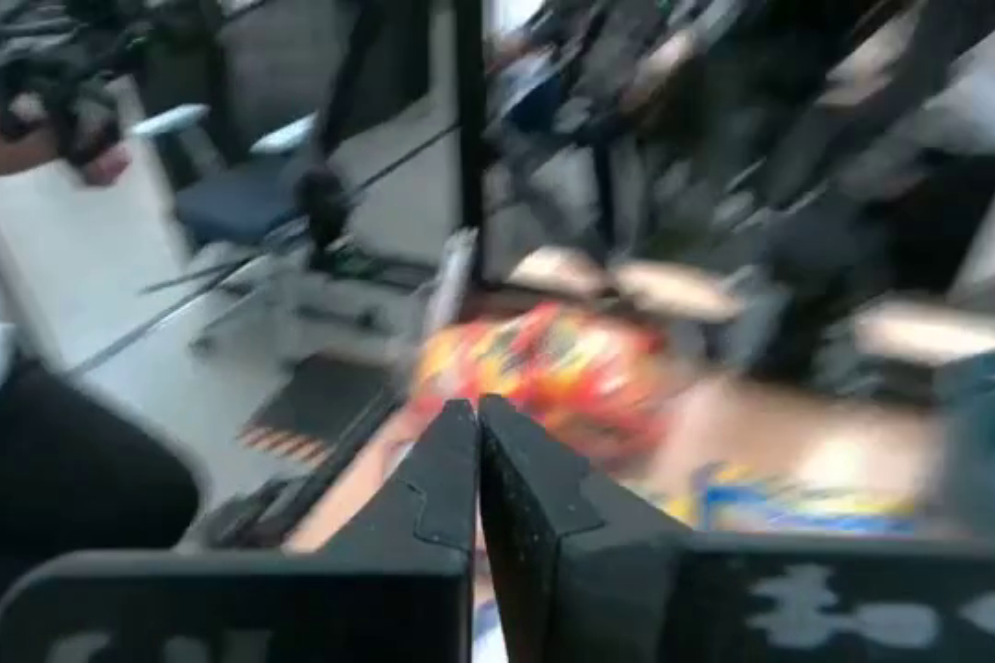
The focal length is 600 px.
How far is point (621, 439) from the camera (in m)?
0.513
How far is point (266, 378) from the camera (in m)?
2.108
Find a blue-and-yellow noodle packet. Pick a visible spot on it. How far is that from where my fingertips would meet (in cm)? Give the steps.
Where the fingertips would meet: pixel (470, 436), depth ~ 10.9 cm
Blue-and-yellow noodle packet: pixel (750, 503), depth ~ 47.7 cm
Forward = object depth - fingertip depth = 47.7 - 10.9 = 36.8 cm
Right of the fingertips ~ 26.1 cm
Down from the fingertips ~ 11.7 cm
Total distance = sqrt(forward**2 + right**2 + down**2) = sqrt(36.8**2 + 26.1**2 + 11.7**2) = 46.6 cm
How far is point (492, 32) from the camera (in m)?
0.611
